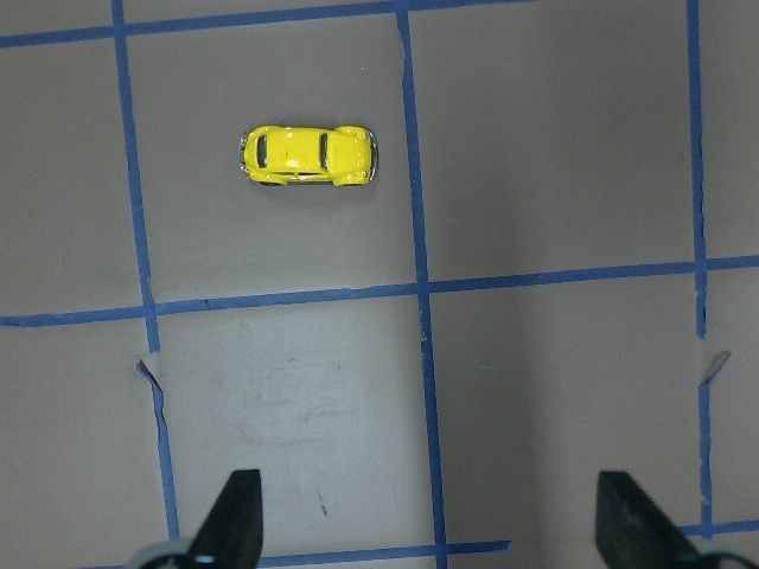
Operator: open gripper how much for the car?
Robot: 0.043 metres
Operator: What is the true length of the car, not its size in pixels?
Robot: 0.113 metres
